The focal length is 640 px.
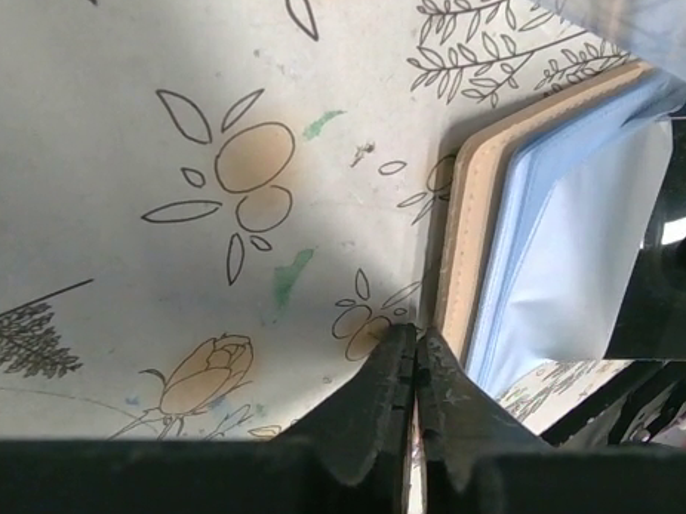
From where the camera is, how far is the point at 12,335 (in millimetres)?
90

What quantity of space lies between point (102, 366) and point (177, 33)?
0.172ft

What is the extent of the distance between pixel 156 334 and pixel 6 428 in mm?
24

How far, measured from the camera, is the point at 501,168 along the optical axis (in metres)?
0.124

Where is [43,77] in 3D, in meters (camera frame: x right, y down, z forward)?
(-0.032, -0.019, 0.072)

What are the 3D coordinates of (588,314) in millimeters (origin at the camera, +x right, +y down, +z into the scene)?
(71, 17, 178)

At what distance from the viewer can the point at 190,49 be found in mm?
80

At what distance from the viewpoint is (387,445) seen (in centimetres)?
7.9

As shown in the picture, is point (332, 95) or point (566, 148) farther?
point (566, 148)

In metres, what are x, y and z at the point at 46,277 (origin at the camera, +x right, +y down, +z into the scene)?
(-0.038, 0.003, 0.087)

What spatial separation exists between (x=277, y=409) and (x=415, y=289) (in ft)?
0.130

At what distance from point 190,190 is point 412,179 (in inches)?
1.73

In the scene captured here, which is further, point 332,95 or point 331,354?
point 331,354

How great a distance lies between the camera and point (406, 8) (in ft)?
0.309

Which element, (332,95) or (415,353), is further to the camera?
(415,353)

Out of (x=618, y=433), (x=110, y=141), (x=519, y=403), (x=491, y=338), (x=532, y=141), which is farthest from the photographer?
(x=618, y=433)

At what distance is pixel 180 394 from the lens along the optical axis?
0.383 feet

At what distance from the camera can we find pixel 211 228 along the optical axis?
9.8 centimetres

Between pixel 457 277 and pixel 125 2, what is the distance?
0.088 meters

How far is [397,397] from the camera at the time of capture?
99 mm

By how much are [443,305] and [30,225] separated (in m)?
0.087

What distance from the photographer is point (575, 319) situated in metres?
0.176

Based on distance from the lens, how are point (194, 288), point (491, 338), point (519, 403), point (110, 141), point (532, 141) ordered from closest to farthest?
point (110, 141), point (194, 288), point (532, 141), point (491, 338), point (519, 403)
